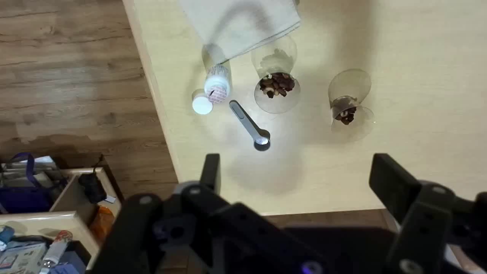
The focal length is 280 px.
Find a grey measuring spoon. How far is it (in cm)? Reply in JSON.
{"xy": [261, 135], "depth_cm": 64.8}
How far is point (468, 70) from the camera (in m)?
0.575
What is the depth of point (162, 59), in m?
0.555
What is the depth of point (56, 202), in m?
1.420
